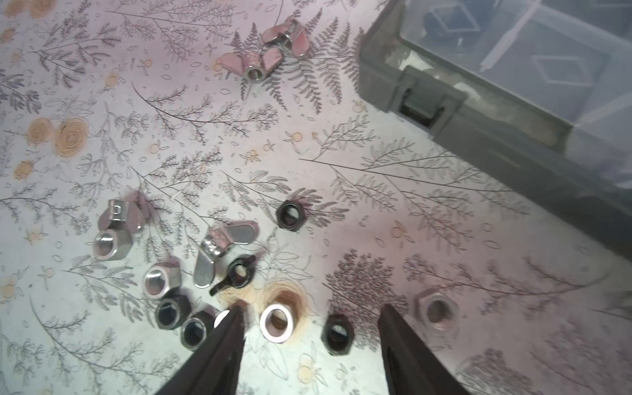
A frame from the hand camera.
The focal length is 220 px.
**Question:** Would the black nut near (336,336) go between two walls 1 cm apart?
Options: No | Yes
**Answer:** No

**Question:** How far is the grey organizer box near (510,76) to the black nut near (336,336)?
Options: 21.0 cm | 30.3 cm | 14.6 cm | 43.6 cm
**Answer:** 21.0 cm

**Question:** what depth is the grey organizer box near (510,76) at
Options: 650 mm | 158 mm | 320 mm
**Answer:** 158 mm

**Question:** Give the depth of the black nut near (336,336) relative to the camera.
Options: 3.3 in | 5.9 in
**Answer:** 5.9 in

